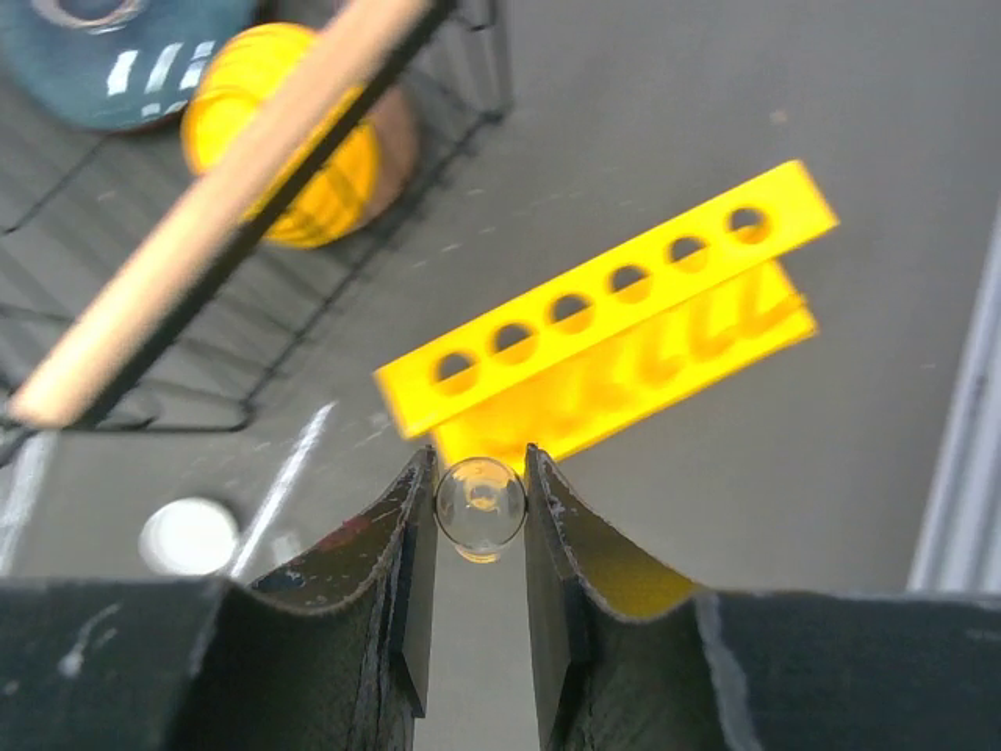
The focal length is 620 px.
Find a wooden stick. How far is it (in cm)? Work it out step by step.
Position in the image: (182, 246)
Endpoints: (192, 185), (236, 222)
Size in pixels = sqrt((236 - 192)**2 + (222 - 185)**2) = 57 px
Physical size ~ 1.9 cm
Distance = focal length * physical size / size in pixels = 620 * 1.9 / 57 = 20.7 cm
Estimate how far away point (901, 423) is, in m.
0.358
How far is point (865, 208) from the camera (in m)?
0.380
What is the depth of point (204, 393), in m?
0.414
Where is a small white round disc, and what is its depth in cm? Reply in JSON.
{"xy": [190, 538], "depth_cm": 38.5}
